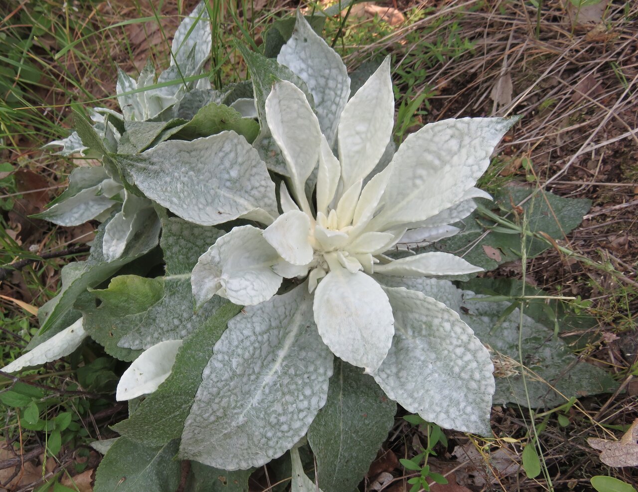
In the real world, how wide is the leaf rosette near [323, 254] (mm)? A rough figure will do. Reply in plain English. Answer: I'd estimate 349 mm.
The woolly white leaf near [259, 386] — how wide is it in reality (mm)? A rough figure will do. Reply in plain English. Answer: Probably around 97 mm.
